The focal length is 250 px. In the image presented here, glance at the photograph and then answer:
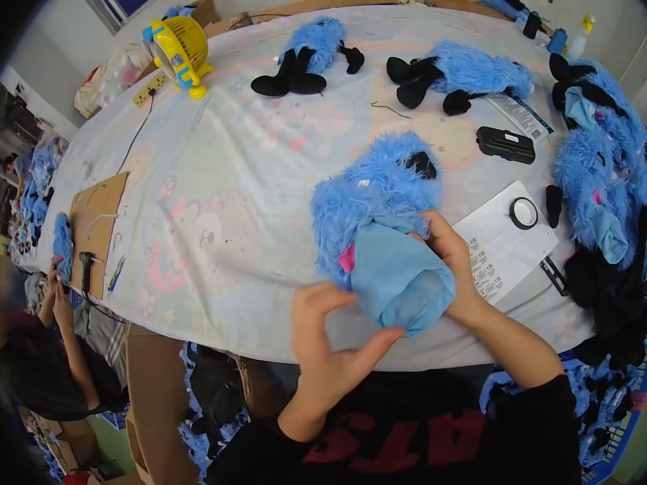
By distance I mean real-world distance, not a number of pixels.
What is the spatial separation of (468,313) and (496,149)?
267 mm

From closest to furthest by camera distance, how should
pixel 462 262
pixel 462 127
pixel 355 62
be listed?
pixel 462 262 → pixel 462 127 → pixel 355 62

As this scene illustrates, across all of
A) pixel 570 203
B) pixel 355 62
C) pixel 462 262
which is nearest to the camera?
pixel 462 262

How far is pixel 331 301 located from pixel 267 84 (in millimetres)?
441

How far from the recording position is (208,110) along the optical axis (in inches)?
19.16

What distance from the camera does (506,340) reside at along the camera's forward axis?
199mm

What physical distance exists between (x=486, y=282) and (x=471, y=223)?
0.084 meters

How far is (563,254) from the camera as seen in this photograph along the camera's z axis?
241 mm

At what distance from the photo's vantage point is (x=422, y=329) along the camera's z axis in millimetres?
205

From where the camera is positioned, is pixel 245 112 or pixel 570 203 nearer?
pixel 570 203

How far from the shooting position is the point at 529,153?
0.914 feet

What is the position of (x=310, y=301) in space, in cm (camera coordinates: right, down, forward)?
(-1.0, 4.4, 18.1)

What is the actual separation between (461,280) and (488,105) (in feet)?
1.164

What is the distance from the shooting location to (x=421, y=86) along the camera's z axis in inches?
13.00

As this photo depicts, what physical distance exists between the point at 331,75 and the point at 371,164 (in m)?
0.278

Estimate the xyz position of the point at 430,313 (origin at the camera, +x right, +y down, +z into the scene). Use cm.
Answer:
(9.6, 6.5, 20.3)

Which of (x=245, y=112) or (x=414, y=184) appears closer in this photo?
(x=414, y=184)

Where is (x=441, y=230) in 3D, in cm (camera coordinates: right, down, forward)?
(10.7, -1.1, 20.7)

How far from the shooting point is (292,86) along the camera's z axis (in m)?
0.420

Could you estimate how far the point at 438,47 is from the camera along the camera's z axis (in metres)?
0.331

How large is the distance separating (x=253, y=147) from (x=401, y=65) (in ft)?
1.034

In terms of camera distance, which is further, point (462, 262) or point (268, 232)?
point (268, 232)

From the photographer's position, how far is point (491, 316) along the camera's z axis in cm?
20.8
